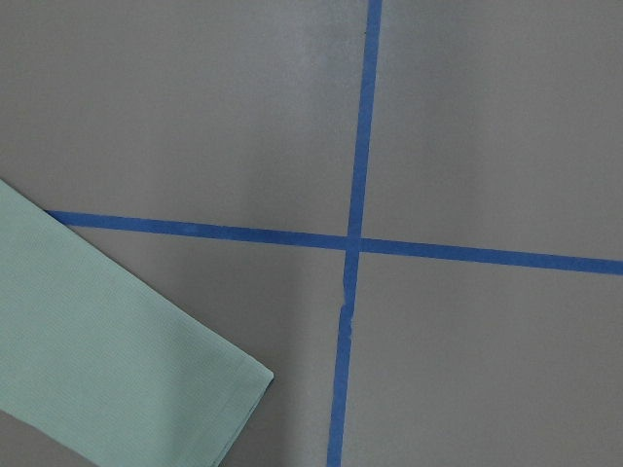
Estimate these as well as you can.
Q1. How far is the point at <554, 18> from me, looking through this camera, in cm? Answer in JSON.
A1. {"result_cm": 33.2}

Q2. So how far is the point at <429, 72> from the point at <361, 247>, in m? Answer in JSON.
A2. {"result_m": 0.140}

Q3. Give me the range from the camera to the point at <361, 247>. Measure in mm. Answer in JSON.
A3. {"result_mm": 331}

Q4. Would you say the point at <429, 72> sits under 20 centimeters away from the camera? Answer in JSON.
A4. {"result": false}

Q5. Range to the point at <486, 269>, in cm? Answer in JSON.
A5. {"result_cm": 32.6}

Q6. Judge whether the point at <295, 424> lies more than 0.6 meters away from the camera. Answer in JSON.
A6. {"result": false}

